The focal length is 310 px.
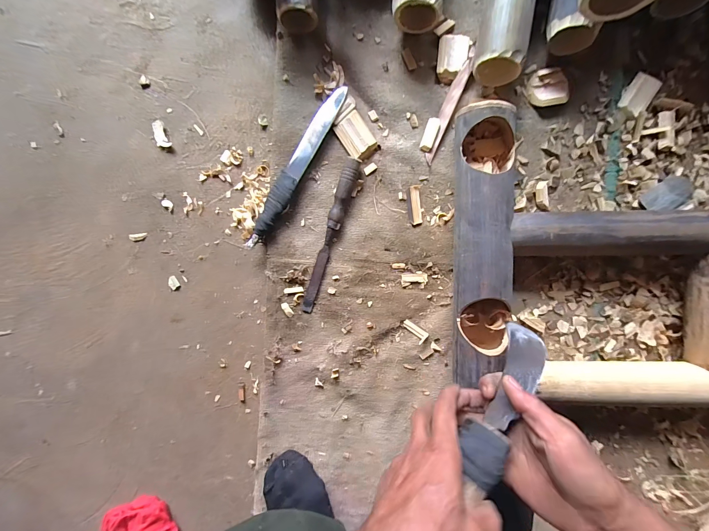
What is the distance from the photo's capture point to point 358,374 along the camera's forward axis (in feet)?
1.59

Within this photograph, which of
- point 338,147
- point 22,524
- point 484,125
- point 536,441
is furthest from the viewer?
point 22,524

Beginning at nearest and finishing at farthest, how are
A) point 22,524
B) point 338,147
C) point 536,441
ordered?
point 536,441, point 338,147, point 22,524

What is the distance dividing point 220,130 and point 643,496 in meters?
0.88

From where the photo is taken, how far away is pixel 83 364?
50.5 centimetres

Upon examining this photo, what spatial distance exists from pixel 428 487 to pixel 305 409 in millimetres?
286

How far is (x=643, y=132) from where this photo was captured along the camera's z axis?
0.45 meters

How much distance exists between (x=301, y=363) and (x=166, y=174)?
1.223 ft

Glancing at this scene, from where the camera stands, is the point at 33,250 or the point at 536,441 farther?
the point at 33,250

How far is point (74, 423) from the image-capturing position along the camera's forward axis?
1.655 ft

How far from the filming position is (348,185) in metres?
0.46

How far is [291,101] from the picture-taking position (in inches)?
18.45

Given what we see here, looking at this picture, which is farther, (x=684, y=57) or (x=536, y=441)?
(x=684, y=57)

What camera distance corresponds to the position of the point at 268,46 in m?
0.48

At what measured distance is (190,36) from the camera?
480mm

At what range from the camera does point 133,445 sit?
0.51m

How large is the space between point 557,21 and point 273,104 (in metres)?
0.40

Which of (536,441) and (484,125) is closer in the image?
(536,441)

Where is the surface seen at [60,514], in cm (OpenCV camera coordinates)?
(-49.9, 42.3, 52.0)

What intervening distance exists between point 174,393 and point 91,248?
0.28m

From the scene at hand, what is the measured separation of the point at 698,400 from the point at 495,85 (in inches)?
20.05

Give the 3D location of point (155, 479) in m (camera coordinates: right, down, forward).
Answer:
(-0.332, 0.357, 0.510)

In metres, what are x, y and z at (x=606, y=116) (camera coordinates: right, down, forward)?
(0.370, -0.219, 0.450)
